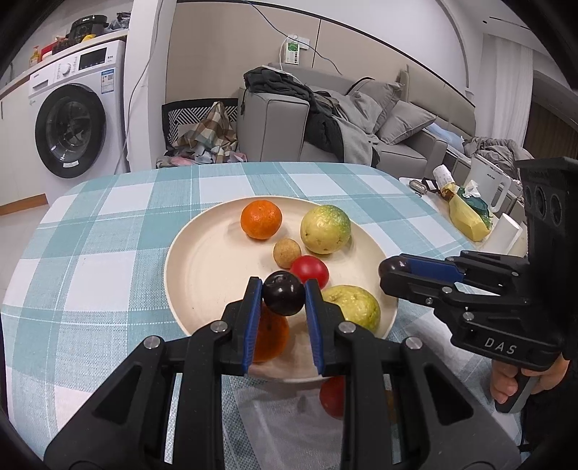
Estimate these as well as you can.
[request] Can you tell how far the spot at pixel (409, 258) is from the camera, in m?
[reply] Around 0.152 m.
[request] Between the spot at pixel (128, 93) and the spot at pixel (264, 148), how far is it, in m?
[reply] Around 0.705 m.
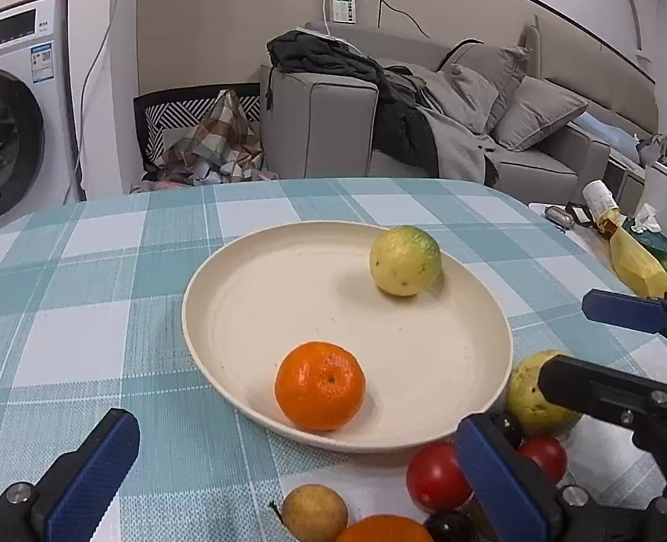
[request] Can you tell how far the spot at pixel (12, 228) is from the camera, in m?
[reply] Around 0.302 m.
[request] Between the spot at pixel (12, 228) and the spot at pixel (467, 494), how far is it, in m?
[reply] Around 0.465 m.
